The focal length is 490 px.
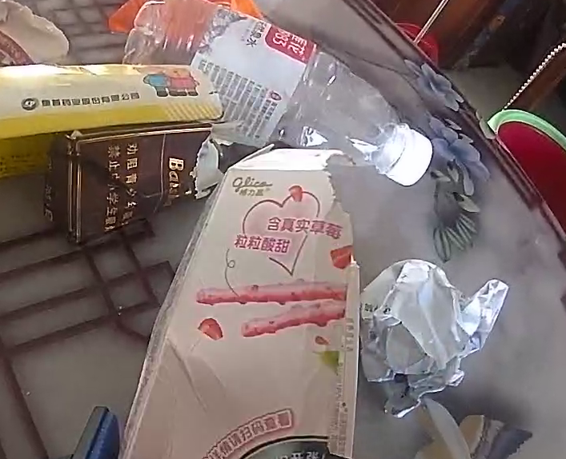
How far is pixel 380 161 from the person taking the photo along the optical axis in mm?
271

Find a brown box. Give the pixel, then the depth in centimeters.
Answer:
(114, 187), 18.4 centimeters

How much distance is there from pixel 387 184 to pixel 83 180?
0.638 feet

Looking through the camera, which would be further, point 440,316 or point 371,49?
point 371,49

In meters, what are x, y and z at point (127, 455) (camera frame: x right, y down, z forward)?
(-0.029, 0.043, 0.084)

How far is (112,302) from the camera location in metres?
0.19

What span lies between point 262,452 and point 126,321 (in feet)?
0.38

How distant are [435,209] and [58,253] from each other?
234 millimetres

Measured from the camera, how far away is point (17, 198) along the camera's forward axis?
0.19 meters

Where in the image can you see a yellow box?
[42,107]

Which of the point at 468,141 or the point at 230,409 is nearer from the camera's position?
the point at 230,409

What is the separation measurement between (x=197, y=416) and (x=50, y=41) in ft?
0.58

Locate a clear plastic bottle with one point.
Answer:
[283,83]

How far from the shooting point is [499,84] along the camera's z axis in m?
2.72

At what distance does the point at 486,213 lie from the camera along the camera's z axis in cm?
34.6

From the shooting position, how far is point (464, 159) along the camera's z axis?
37.2cm

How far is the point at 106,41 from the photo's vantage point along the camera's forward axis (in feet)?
0.91

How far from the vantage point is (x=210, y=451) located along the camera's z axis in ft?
0.28

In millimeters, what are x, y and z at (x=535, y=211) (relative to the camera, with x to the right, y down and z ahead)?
(214, -22, 379)

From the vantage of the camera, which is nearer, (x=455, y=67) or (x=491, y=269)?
(x=491, y=269)

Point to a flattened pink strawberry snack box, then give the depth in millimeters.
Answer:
(250, 403), 87 millimeters
